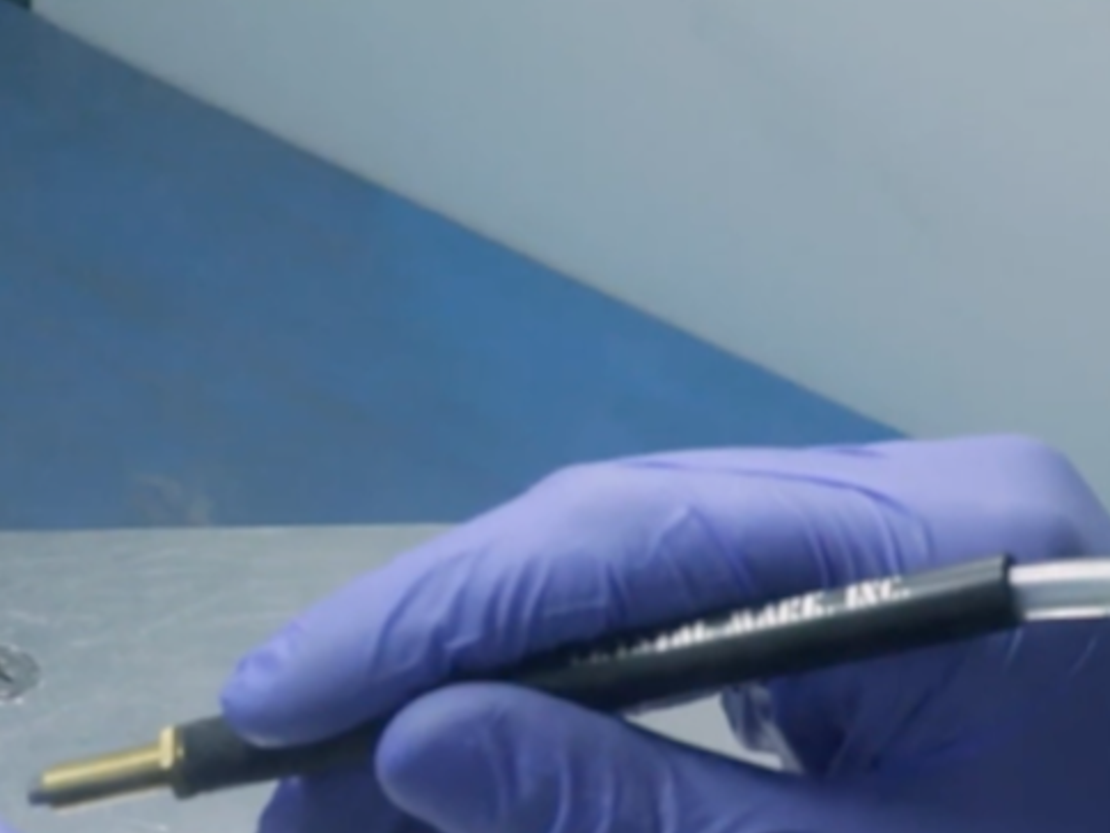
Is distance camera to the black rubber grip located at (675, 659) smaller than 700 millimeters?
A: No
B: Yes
B
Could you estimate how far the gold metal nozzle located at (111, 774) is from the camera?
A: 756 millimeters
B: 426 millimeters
B
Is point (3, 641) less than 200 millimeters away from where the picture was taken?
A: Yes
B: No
B
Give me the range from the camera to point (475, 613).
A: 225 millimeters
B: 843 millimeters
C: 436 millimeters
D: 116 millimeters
C
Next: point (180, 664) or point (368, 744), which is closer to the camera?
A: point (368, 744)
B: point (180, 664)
A
